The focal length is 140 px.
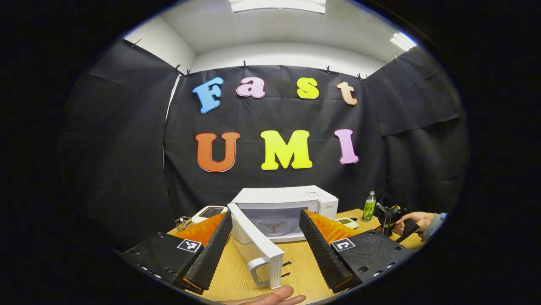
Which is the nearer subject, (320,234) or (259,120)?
(320,234)

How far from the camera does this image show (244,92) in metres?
0.863

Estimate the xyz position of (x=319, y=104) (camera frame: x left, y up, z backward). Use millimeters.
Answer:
(-375, 415, -875)

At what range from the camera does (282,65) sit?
903 millimetres

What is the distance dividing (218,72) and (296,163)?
1025mm

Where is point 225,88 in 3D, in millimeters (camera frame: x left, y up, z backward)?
(315, 557, -857)

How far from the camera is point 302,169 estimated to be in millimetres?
809

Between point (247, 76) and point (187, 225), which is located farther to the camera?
point (247, 76)

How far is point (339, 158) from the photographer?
81.3 cm

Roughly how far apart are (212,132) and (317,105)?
75.9 centimetres

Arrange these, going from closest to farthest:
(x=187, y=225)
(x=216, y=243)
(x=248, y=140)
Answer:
(x=216, y=243), (x=187, y=225), (x=248, y=140)

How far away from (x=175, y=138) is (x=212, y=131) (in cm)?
28.4

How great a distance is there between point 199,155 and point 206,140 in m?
0.114

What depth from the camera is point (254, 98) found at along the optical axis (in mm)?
858

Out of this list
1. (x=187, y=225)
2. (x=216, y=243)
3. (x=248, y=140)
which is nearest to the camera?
(x=216, y=243)

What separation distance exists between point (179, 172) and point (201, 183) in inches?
7.26

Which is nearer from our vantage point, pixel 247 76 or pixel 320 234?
pixel 320 234

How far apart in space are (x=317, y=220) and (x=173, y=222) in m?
1.020

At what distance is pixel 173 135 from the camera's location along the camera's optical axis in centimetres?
76.5

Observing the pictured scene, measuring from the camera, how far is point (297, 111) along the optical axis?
862mm

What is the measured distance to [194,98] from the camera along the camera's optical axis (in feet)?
2.670

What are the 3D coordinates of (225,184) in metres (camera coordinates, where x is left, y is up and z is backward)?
(0.261, -0.209, -0.775)

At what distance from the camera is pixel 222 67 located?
87.7 centimetres
